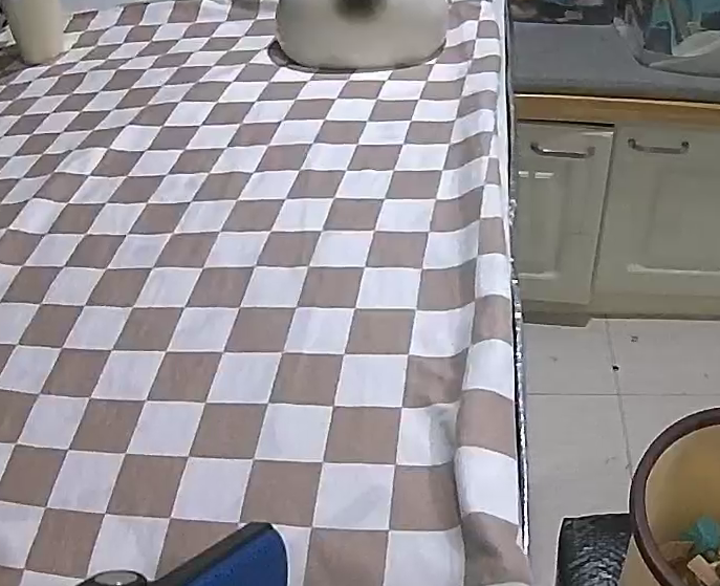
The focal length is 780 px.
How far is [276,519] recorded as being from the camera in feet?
1.250

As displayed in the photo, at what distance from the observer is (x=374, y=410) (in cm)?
43.1

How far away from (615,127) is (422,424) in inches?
37.55

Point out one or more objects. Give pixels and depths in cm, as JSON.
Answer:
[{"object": "cat-shaped ceramic dish", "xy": [364, 7], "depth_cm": 72.2}, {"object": "cup", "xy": [31, 7], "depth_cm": 82.1}, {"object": "checkered tablecloth", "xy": [126, 266], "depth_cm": 55.2}]

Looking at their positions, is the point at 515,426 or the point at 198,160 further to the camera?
the point at 198,160

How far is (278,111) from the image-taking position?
0.704 metres

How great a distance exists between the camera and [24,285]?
547 mm

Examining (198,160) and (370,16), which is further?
(370,16)

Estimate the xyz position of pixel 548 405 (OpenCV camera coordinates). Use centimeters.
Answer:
(33.8, 20.3, 137.1)

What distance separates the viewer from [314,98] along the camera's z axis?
0.720m

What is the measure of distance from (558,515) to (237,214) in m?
0.848

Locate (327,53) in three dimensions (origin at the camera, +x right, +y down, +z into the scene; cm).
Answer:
(-3.9, -23.6, 75.5)

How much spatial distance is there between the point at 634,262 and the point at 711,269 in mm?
160

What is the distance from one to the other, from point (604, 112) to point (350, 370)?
2.993ft

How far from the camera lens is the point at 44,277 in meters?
0.553

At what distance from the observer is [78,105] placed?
2.519ft

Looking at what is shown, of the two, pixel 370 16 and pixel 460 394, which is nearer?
pixel 460 394

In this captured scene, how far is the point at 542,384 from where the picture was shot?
55.62 inches
